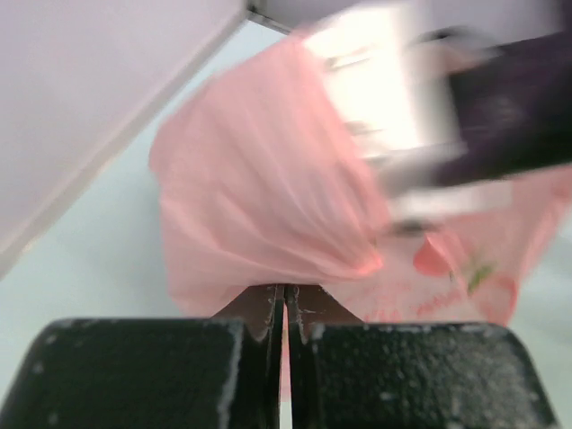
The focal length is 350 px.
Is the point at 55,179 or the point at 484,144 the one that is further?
the point at 55,179

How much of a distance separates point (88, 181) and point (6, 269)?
5.88 inches

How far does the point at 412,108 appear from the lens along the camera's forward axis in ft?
0.345

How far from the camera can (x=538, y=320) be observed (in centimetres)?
42.1

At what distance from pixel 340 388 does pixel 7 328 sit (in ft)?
1.692

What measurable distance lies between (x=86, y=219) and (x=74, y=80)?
0.179 m

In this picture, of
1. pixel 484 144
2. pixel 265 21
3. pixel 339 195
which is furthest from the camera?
pixel 265 21

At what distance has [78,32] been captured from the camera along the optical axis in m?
0.417

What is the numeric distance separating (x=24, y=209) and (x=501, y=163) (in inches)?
21.10

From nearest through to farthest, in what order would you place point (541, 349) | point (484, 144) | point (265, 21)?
1. point (484, 144)
2. point (541, 349)
3. point (265, 21)

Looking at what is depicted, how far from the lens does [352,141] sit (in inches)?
4.10

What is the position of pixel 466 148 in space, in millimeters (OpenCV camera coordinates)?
(82, -30, 158)

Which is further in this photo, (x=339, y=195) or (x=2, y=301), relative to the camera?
(x=2, y=301)

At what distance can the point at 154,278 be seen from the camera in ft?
1.443

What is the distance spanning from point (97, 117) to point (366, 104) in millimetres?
498

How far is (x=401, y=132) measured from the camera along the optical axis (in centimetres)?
10.5

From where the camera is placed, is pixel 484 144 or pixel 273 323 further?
pixel 484 144

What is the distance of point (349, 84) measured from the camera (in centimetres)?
10.6

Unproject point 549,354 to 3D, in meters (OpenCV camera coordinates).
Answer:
(0.311, 0.165, 0.404)

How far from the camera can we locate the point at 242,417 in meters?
0.042

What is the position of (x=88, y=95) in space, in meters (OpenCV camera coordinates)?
(-0.262, -0.158, 0.467)

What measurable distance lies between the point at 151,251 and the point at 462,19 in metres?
0.575

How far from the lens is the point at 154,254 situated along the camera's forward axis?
1.492 feet
